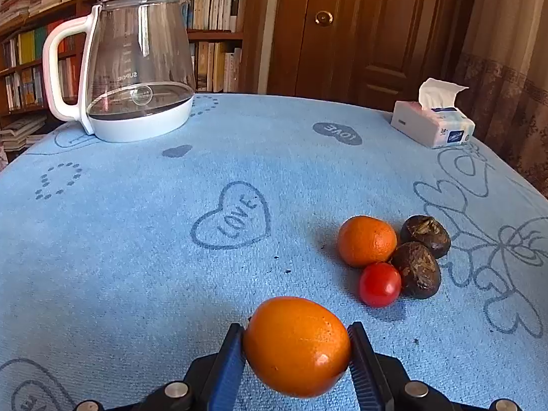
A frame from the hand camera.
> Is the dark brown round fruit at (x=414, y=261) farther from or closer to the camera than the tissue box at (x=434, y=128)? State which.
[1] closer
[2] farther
1
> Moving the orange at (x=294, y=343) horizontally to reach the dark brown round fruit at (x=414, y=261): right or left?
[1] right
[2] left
1
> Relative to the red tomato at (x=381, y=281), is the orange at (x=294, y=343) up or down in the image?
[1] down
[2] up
1
